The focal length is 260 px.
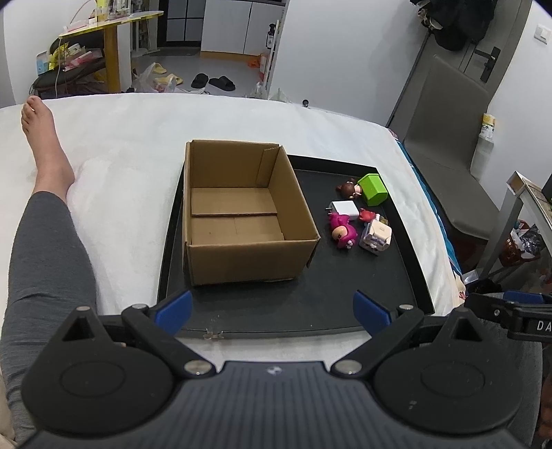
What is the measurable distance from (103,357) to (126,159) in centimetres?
55.3

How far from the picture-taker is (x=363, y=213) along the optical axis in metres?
0.465

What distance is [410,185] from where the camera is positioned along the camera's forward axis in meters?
0.595

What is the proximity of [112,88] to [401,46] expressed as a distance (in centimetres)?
180.2

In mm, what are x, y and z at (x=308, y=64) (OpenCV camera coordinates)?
(231, -1088, 1409)

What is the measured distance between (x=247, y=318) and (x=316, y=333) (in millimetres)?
95

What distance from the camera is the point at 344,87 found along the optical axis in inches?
59.98

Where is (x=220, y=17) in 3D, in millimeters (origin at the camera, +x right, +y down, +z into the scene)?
(-548, -2222, 1933)

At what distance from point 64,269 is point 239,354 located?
10.03 inches

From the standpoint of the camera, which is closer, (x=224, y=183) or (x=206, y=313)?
(x=206, y=313)

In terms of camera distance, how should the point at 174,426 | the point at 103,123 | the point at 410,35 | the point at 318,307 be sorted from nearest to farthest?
1. the point at 174,426
2. the point at 318,307
3. the point at 103,123
4. the point at 410,35

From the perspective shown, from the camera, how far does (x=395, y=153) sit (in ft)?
2.251

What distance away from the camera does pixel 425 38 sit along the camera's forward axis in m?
1.115

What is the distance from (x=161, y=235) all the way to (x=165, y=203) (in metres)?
0.070

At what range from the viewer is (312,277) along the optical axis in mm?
387

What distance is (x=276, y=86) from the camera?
1540mm

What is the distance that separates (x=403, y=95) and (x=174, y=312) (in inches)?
77.72

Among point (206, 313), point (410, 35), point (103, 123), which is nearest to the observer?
point (206, 313)

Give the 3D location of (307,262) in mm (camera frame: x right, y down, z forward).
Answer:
(46, 40, 342)

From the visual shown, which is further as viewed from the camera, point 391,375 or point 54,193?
point 54,193

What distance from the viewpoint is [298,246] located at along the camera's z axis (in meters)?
0.292

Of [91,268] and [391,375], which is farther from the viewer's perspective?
[91,268]

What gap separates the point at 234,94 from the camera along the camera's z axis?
68.59 inches
